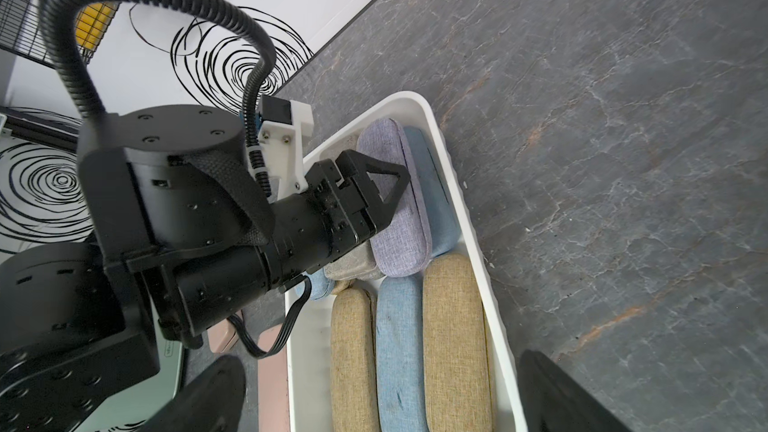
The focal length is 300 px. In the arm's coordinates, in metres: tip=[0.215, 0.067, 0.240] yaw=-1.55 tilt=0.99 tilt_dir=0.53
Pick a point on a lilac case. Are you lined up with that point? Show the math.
Lilac case: pixel (401, 241)
Where the gripper would land if lowered straight down: (538, 336)
Error right in the picture ~ -0.098 m
Error up in the picture ~ 0.079 m
Picture right, in the arm's axes = (cos(yaw), sin(yaw)) = (cos(-1.55), sin(-1.55)) = (0.021, -1.000)
Picture up, in the arm's axes = (-sin(yaw), cos(yaw)) = (1.000, 0.021)
Move = error right * picture right + error up * picture up = -0.098 * (0.021, -1.000) + 0.079 * (1.000, 0.021) = (0.077, 0.100) m
Target = tip + move = (0.215, 0.067) + (0.077, 0.100) = (0.292, 0.167) m
Distance to move = sqrt(0.077**2 + 0.100**2) = 0.126 m
Lined up (within 0.02 m)? 0.126 >= 0.02, so no
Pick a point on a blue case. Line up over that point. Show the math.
Blue case: pixel (434, 198)
Where the gripper would land if lowered straight down: (538, 336)
Error right in the picture ~ -0.073 m
Error up in the picture ~ 0.125 m
Picture right, in the arm's axes = (cos(yaw), sin(yaw)) = (cos(-1.55), sin(-1.55)) = (0.021, -1.000)
Picture up, in the arm's axes = (-sin(yaw), cos(yaw)) = (1.000, 0.021)
Move = error right * picture right + error up * picture up = -0.073 * (0.021, -1.000) + 0.125 * (1.000, 0.021) = (0.123, 0.076) m
Target = tip + move = (0.215, 0.067) + (0.123, 0.076) = (0.338, 0.143) m
Distance to move = sqrt(0.123**2 + 0.076**2) = 0.145 m
Lined up to begin with (within 0.02 m)? 0.145 >= 0.02, so no
